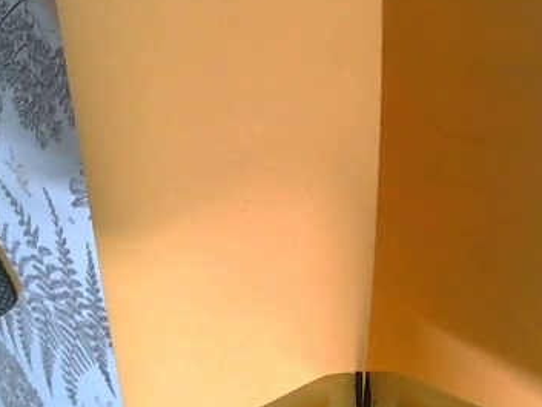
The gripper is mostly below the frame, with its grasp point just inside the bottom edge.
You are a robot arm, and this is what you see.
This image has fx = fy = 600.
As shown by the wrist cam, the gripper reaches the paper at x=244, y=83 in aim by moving up.
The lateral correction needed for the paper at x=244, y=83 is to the left.
